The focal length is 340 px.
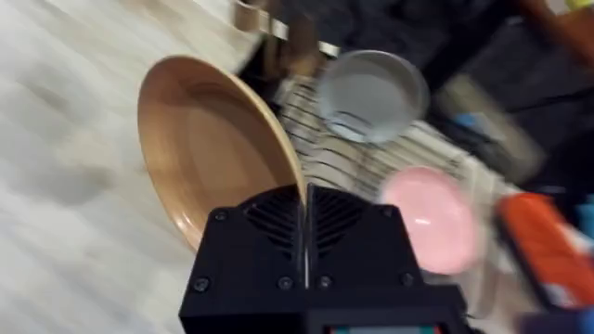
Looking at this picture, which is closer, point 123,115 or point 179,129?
point 179,129

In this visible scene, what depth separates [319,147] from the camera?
23.69 inches

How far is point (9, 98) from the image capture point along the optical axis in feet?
1.616

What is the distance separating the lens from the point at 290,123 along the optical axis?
60.6 cm

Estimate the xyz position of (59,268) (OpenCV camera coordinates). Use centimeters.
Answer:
(-30.0, 13.2, 42.1)

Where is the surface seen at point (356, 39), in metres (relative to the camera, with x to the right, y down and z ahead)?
(0.349, -0.772, 2.130)

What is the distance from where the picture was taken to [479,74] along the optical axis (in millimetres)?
2314

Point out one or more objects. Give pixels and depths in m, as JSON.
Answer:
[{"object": "pale grey-blue plate", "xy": [371, 93], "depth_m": 0.570}, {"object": "pink plate", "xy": [432, 218], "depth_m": 0.560}]

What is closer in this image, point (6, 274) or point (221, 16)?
point (6, 274)

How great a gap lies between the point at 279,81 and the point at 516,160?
5.778 ft

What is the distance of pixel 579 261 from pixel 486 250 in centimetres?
13.2

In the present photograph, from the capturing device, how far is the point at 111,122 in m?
0.518

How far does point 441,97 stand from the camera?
1.862 meters

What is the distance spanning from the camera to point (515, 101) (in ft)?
7.528

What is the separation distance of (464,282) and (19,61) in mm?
796

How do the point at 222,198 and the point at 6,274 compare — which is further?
the point at 6,274

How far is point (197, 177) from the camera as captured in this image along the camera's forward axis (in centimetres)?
25.0

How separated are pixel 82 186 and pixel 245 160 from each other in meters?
0.364
